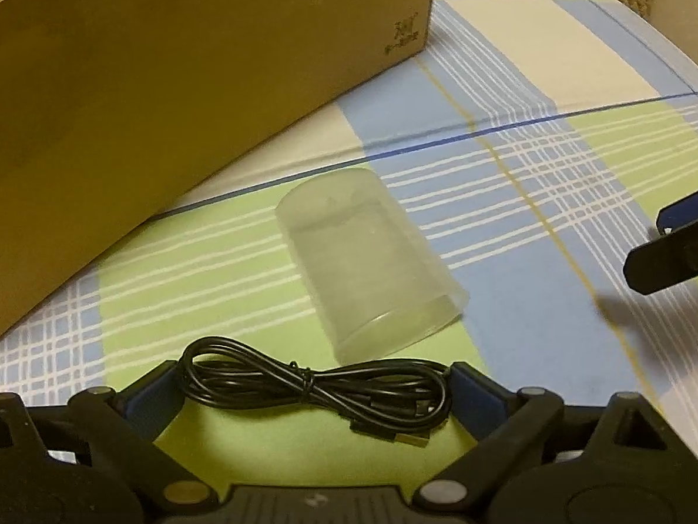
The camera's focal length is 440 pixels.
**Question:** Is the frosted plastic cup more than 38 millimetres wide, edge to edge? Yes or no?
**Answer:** yes

